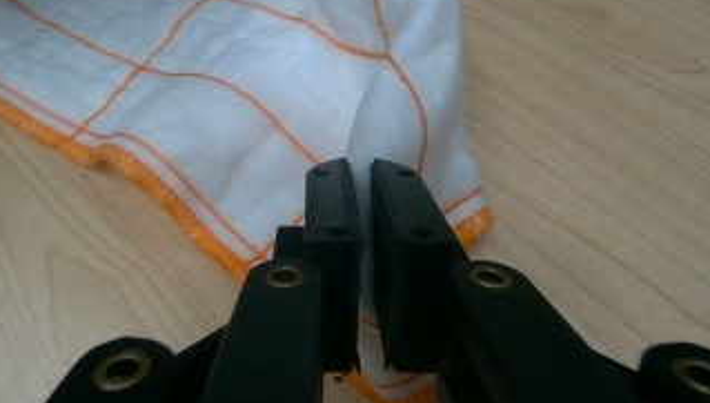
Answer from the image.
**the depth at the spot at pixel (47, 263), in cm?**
14.0 cm

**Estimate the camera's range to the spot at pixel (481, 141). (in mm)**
173 mm

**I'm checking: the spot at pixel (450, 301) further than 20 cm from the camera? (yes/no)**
no

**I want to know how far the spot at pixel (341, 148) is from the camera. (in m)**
0.166 m

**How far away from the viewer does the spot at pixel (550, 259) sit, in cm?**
15.3 cm

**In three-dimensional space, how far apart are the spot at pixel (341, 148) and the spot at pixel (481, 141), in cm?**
4.9 cm

